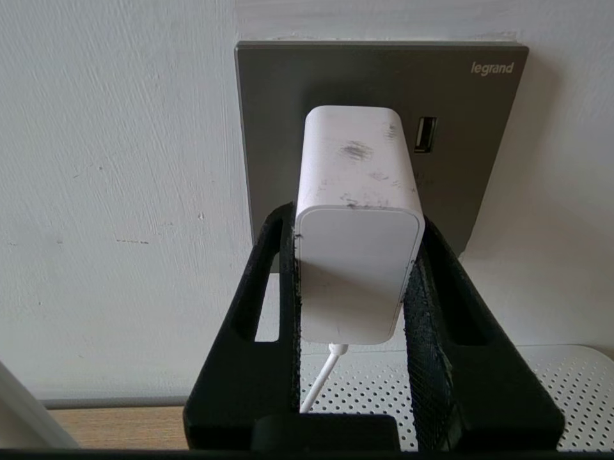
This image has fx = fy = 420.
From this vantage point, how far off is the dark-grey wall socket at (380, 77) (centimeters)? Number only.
12.4
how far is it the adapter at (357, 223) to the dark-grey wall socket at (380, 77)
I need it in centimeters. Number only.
5.4
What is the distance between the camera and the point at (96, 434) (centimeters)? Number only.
22.4
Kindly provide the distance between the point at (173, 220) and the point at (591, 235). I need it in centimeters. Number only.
17.2
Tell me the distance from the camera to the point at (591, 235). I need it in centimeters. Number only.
17.4
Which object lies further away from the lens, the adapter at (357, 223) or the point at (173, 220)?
point at (173, 220)
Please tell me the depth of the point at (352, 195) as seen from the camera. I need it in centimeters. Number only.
9.4
